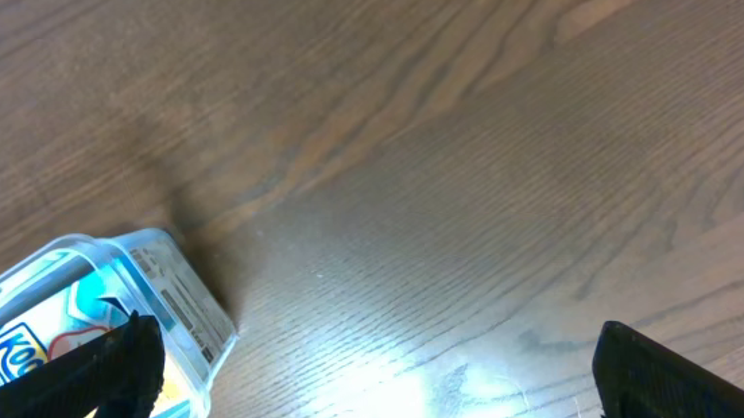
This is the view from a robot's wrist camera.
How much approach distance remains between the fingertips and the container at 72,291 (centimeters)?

17.4

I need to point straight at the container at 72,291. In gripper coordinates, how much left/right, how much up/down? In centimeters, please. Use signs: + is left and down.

(21.5, 11.8)

